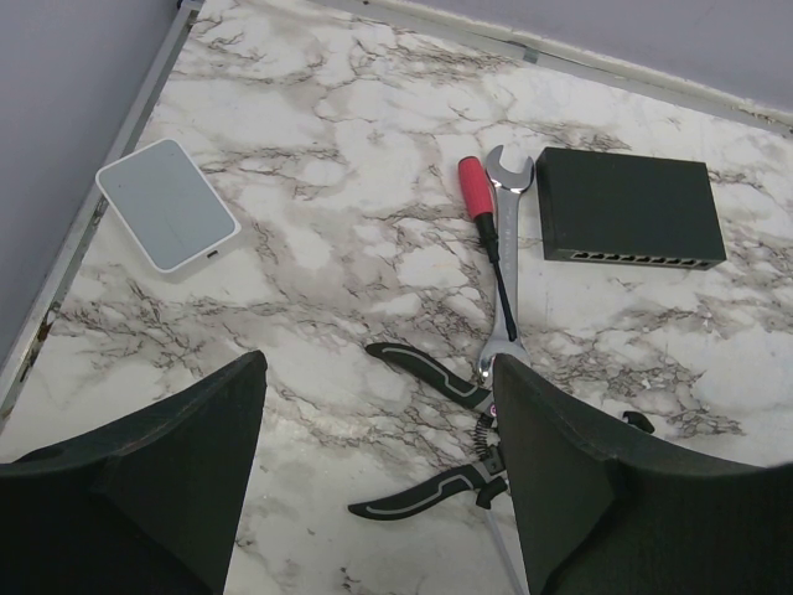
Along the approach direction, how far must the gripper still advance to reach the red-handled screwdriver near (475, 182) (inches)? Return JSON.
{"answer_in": 10.5}
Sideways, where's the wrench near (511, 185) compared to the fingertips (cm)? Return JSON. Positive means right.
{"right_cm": 10.6}
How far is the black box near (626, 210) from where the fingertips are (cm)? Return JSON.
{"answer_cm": 35.2}
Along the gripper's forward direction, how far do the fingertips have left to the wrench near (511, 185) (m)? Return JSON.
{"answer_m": 0.278}
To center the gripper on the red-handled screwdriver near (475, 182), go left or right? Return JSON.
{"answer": "right"}
